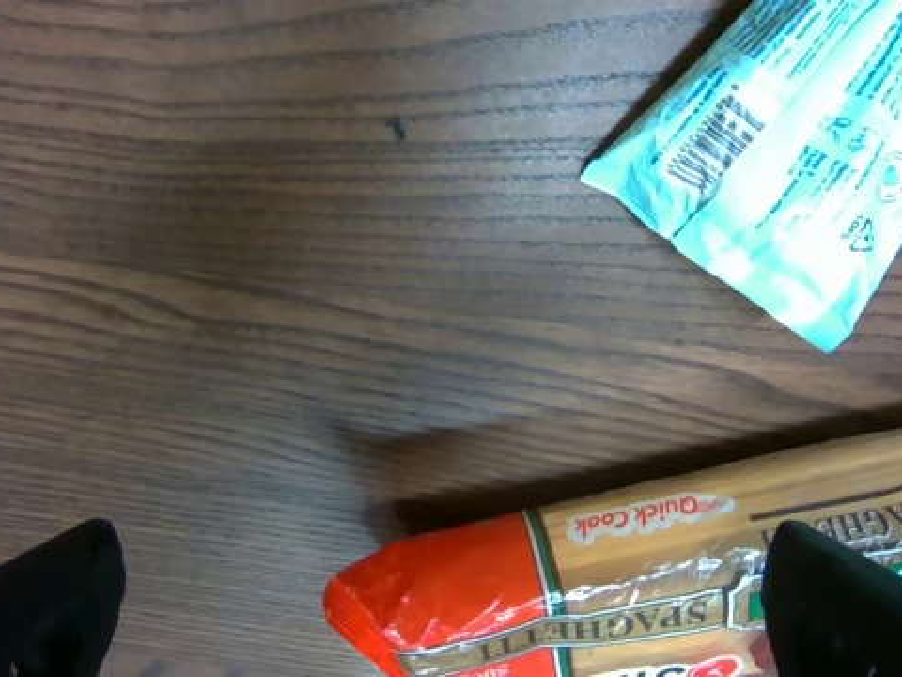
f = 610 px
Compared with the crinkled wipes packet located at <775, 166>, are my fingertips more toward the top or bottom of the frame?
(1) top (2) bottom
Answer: 2
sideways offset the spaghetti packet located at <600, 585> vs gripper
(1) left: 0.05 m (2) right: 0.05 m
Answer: 2
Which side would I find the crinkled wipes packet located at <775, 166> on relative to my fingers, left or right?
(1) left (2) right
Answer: 2
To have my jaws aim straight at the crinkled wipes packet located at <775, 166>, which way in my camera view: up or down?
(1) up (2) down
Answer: 1
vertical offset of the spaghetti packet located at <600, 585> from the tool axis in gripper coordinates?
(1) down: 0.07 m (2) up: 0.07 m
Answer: 1
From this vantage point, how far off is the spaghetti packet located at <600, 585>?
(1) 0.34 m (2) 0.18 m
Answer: 2
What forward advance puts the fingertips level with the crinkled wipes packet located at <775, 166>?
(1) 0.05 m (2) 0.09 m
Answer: 2
